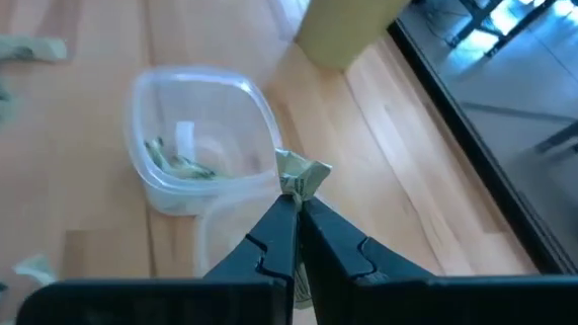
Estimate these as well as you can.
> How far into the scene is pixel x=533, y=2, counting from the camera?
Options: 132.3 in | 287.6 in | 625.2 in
132.3 in
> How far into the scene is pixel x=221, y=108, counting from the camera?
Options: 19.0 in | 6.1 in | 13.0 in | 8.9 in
8.9 in
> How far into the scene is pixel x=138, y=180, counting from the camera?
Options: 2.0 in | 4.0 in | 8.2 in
8.2 in
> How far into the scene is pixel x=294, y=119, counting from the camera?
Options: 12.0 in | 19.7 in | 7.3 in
12.0 in
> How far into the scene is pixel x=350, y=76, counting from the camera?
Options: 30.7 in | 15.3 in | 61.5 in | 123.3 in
15.3 in
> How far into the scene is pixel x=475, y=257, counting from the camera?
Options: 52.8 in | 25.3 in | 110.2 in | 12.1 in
12.1 in
